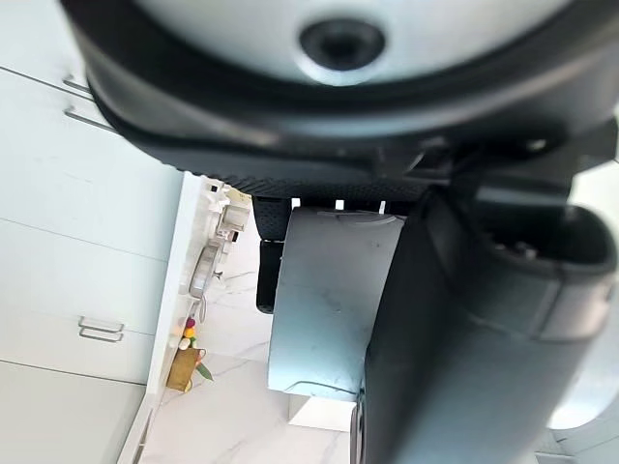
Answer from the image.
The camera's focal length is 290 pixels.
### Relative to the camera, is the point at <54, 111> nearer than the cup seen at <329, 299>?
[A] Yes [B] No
[B]

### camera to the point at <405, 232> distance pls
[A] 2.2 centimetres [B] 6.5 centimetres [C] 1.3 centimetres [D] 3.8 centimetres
[B]

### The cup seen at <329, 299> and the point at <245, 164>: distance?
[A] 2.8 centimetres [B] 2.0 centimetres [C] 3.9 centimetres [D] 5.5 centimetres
[D]

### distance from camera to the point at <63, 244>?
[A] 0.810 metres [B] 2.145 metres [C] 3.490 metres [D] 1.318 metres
[A]

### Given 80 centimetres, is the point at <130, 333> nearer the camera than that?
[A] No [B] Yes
[A]

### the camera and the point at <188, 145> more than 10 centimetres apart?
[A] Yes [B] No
[B]

